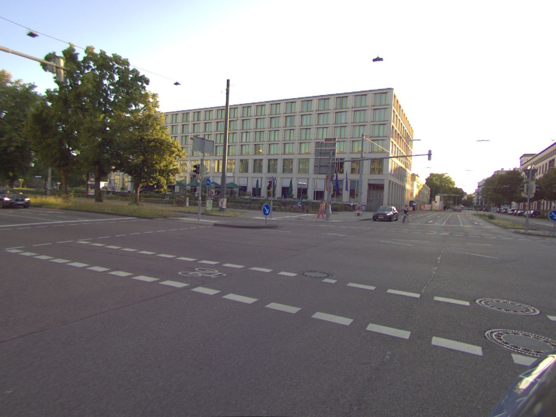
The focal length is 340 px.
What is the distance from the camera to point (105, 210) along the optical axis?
22.4 m

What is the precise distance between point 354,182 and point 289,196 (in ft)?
43.4

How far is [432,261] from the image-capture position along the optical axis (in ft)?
30.1

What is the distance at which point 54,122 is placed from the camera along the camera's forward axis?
3598cm

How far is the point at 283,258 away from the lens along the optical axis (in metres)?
8.73

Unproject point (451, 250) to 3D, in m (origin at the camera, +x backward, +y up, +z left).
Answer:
(-11.53, -1.30, -5.55)

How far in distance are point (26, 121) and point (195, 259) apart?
142 feet

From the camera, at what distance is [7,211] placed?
2017 cm

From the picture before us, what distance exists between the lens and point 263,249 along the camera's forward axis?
1001 cm

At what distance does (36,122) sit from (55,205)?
65.8 feet

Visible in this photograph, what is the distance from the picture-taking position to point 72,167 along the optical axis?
39.1m

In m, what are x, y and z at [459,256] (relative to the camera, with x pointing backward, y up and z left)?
(-10.27, -1.33, -5.17)

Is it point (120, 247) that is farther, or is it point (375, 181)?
point (375, 181)

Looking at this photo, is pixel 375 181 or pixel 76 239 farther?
pixel 375 181

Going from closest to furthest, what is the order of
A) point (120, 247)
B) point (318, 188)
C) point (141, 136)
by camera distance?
point (120, 247) → point (141, 136) → point (318, 188)

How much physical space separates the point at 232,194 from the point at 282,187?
11612 mm

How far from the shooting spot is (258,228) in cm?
1644

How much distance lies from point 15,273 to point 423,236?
1519cm

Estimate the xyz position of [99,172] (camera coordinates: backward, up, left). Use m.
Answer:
(-37.62, 3.91, 20.20)

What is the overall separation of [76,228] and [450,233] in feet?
58.9

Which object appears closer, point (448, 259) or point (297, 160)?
point (448, 259)

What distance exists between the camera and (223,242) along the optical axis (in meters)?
11.3

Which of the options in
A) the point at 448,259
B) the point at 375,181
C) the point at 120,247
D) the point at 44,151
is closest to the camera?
the point at 120,247
